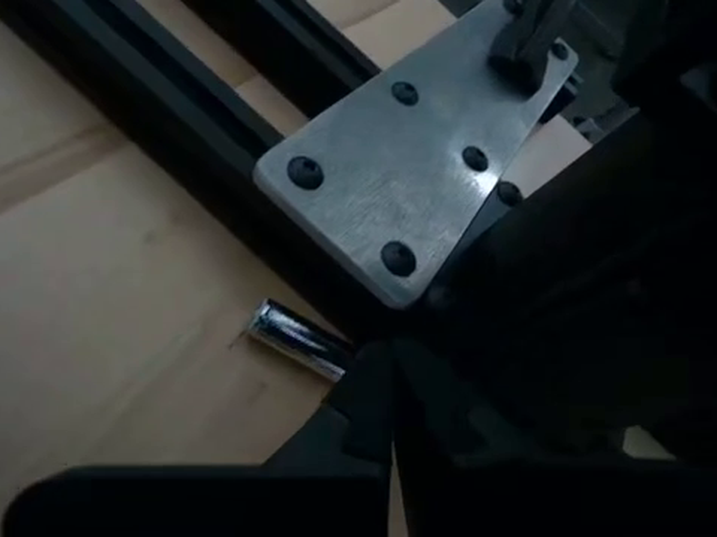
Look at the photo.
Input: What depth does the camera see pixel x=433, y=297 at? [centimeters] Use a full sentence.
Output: From the lens, pixel x=433, y=297 is about 11.7 centimeters away.
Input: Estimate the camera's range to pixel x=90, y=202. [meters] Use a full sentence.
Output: The distance from the camera to pixel x=90, y=202 is 0.113 meters.
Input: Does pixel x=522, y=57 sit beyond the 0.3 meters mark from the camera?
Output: Nope
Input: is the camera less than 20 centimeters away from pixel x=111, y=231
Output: Yep
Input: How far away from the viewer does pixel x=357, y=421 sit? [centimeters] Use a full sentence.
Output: The estimated depth of pixel x=357, y=421 from the camera is 6.6 centimeters.
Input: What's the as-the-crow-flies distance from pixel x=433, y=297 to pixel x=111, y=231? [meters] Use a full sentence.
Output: The distance separating pixel x=433, y=297 and pixel x=111, y=231 is roughly 0.078 meters.
